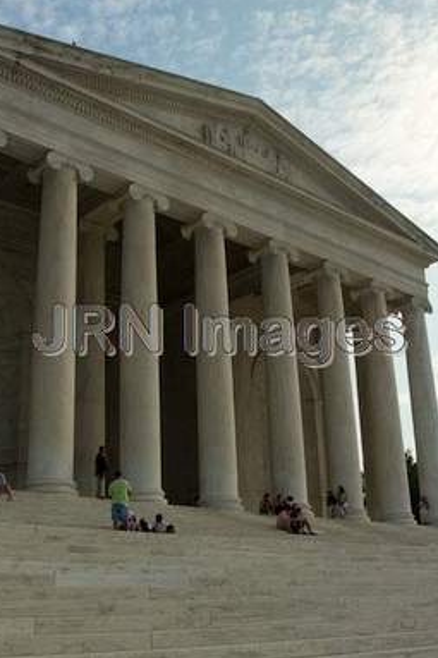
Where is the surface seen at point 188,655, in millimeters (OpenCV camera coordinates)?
(-546, 5762, 13973)

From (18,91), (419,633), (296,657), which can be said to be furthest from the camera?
(18,91)

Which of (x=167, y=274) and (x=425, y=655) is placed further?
(x=167, y=274)

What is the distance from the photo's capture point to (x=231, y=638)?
15.8 meters

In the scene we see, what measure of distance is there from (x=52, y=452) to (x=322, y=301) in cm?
2003

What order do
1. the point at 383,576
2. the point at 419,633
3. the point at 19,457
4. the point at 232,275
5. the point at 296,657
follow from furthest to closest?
the point at 232,275, the point at 19,457, the point at 383,576, the point at 419,633, the point at 296,657

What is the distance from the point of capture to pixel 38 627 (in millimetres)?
13513

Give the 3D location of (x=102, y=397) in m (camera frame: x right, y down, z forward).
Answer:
(-5.56, 3.26, 37.67)

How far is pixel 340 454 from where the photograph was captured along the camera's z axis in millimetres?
41067

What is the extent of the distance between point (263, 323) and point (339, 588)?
2035 centimetres

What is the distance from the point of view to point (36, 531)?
19791 millimetres

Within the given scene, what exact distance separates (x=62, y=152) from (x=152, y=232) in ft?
17.3

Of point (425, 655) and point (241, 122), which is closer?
point (425, 655)

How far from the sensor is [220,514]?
32.4 m

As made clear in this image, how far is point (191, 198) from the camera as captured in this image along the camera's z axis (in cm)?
3739

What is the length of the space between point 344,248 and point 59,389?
21.4 metres

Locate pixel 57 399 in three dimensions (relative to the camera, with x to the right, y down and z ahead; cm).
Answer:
(-608, 265, 2983)

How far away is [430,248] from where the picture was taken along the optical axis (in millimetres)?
50555

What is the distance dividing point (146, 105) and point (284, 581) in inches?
950

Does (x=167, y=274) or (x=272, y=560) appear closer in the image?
(x=272, y=560)

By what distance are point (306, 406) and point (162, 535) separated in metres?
32.0

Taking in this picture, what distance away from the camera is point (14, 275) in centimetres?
4257

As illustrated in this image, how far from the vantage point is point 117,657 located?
13.0 metres
